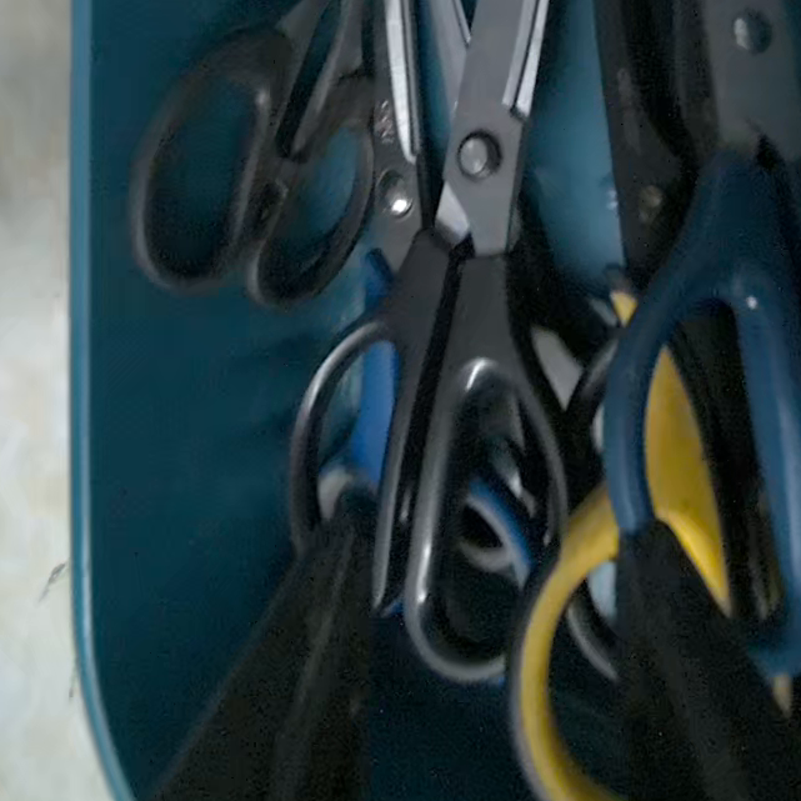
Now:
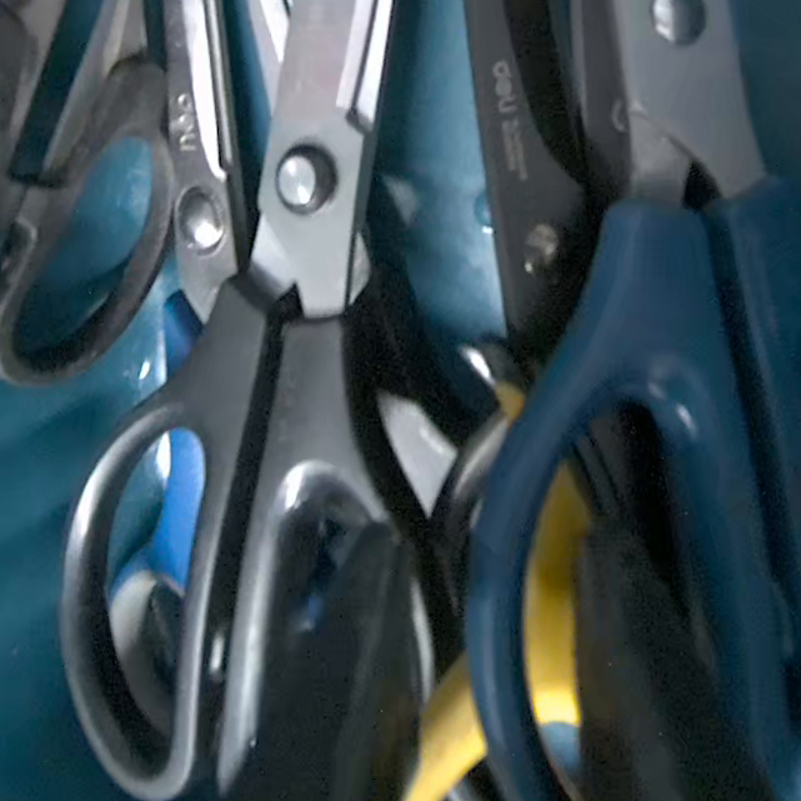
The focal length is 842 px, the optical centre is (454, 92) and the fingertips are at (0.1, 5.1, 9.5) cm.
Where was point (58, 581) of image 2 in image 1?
[278, 469]
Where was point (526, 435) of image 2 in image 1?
[639, 323]
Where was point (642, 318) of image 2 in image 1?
[725, 239]
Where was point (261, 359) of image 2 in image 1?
[444, 285]
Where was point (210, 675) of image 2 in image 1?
[400, 525]
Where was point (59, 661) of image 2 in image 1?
[275, 532]
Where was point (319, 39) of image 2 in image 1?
[490, 56]
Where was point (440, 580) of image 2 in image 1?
[574, 454]
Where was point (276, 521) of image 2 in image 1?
[453, 403]
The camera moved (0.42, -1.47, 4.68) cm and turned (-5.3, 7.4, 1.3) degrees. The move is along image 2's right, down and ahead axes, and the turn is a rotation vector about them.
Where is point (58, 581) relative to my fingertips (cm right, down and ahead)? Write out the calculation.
In image 1: (278, 469)
Lens distortion: small
With the camera's turn undone = (278, 469) rotated by (5.3, -7.4, -1.3) degrees = (177, 395)
Disparity in y = 395 - 581 = -186 px
Pixels from centre = 395 - 92 = 303 px
Depth = (focal length * move down - pixels from centre * move ahead) / disparity = (842 * (-1.47) - 303 * 4.68) / (-186) = (-1237.74 - 1418.04) / (-186) = -2655.78 / (-186) = 14.3 cm
Right of the camera ~ -6.8 cm
Down from the camera ~ 7.8 cm
From the fingertips = (right, down, depth) - fingertips = (-6.8, 7.8, 14.3) - (0.1, 5.1, 9.5) = (-6.9, 2.7, 4.8) cm
Between the fingers? no
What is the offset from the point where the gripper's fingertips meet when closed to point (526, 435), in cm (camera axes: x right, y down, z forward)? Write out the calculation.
In image 1: (639, 323)
Lens distortion: small
With the camera's turn undone = (639, 323) rotated by (5.3, -7.4, -1.3) degrees = (529, 234)
Disparity in y = 234 - 435 = -201 px
Pixels from centre = 234 - 92 = 142 px
Depth = (focal length * move down - pixels from centre * move ahead) / disparity = (842 * (-1.47) - 142 * 4.68) / (-201) = (-1237.74 - 664.56) / (-201) = -1902.3 / (-201) = 9.5 cm
Right of the camera ~ 0.8 cm
Down from the camera ~ 3.6 cm
From the fingertips = (right, down, depth) - fingertips = (0.8, 3.6, 9.5) - (0.1, 5.1, 9.5) = (0.7, -1.5, 0.0) cm
Between the fingers? maybe
